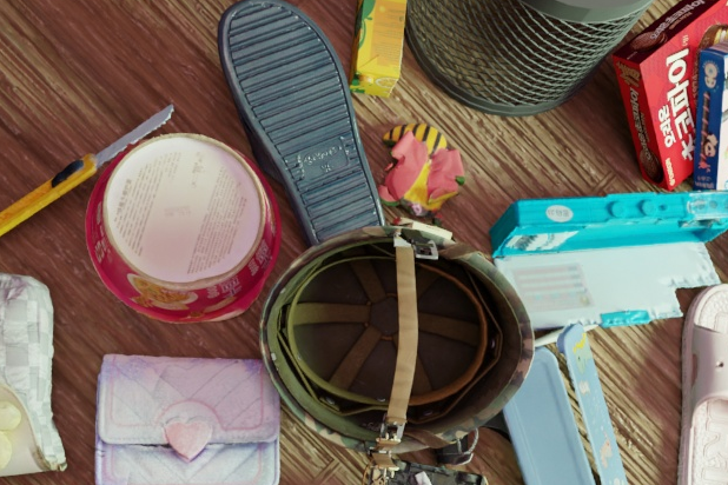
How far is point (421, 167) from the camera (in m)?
1.003
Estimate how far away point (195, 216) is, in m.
0.920
